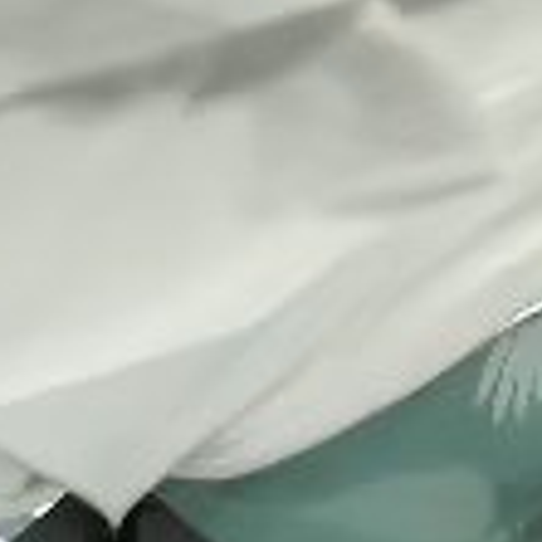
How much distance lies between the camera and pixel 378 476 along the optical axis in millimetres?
435

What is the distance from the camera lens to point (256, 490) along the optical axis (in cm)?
37.6

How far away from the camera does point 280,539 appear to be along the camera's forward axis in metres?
0.391

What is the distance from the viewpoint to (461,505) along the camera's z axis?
0.489m

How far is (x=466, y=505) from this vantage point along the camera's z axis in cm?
49.3

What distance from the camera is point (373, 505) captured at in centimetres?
43.5

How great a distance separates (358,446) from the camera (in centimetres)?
42.0

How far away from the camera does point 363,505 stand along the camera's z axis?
43.0cm
